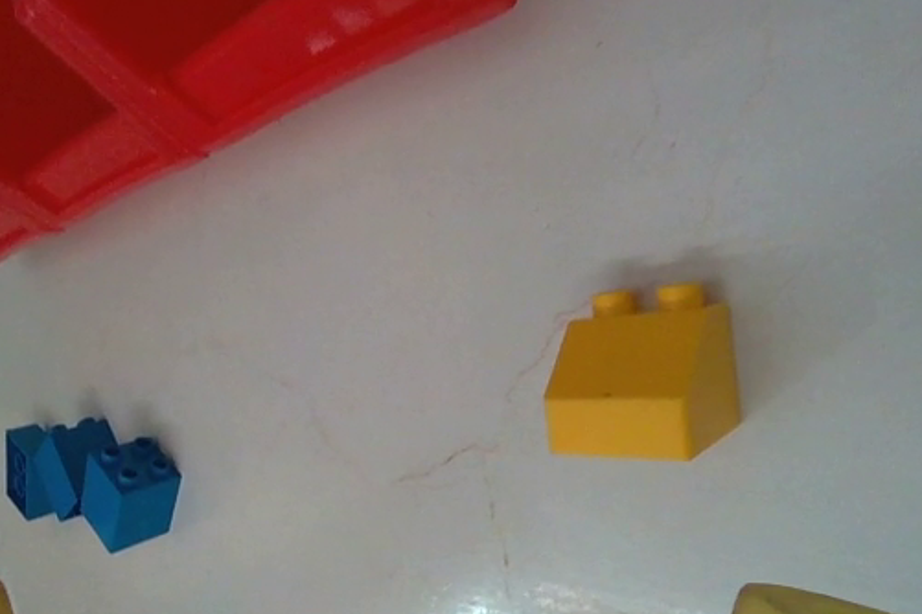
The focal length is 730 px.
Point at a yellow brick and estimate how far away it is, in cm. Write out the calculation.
Pixel: (645, 381)
Edge pixels: (548, 387), (735, 365)
Apparent size = sqrt((735 - 548)**2 + (387 - 365)**2) = 188 px
Real size ~ 4.0 cm
Distance from the camera = focal length * real size / apparent size = 730 * 4.0 / 188 = 15.5 cm
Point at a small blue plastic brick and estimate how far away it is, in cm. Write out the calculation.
Pixel: (133, 482)
Edge pixels: (112, 446), (148, 537)
Apparent size = sqrt((148 - 112)**2 + (537 - 446)**2) = 98 px
Real size ~ 4.7 cm
Distance from the camera = focal length * real size / apparent size = 730 * 4.7 / 98 = 35.0 cm
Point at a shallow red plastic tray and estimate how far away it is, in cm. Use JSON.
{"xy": [210, 8], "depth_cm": 23.4}
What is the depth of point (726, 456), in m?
0.166
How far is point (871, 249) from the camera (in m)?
0.140
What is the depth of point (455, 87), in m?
0.201
